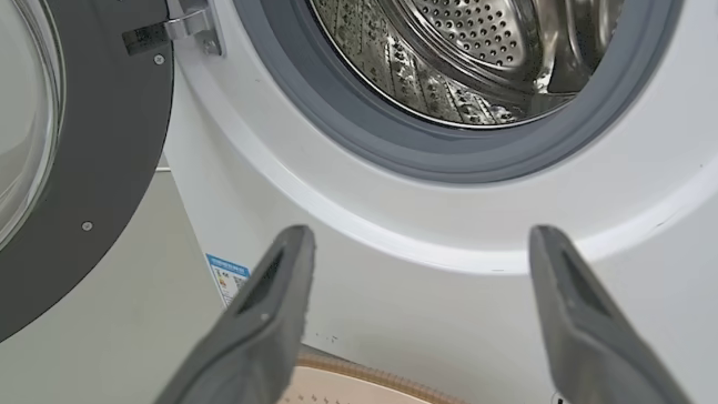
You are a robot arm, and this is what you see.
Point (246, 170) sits 56 centimeters from the camera.
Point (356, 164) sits 50 centimeters from the camera.
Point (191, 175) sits 61 centimeters from the camera.
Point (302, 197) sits 55 centimeters from the camera.
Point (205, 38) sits 50 centimeters from the camera.
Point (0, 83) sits 40 centimeters from the camera.
